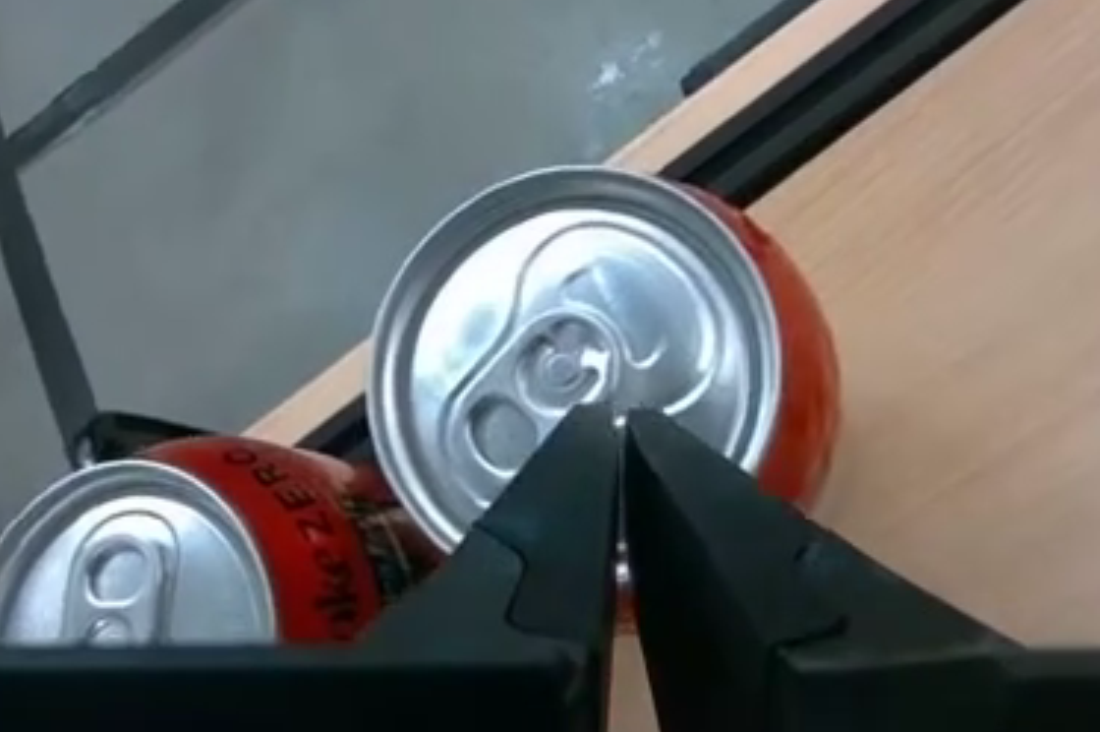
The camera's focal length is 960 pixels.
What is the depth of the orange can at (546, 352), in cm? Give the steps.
Physical size ~ 5.9 cm
Edges: (366, 376), (822, 317)
Size in the image = sqrt((822 - 366)**2 + (376 - 317)**2) = 460 px
Depth = focal length * physical size / size in the image = 960 * 5.9 / 460 = 12.3 cm
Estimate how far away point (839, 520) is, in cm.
21.6
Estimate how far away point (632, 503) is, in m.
0.091
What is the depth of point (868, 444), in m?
0.218
